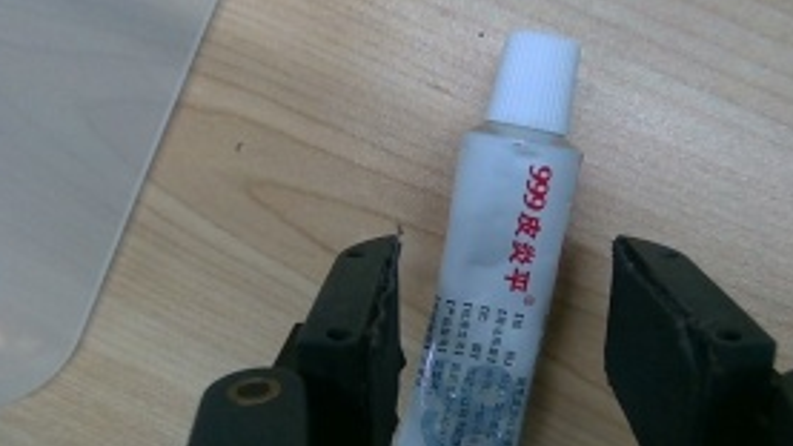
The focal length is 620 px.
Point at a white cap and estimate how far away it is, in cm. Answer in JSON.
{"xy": [536, 70], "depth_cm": 11.0}
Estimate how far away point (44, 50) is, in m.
0.130
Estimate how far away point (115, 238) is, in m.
0.133
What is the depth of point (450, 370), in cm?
11.2
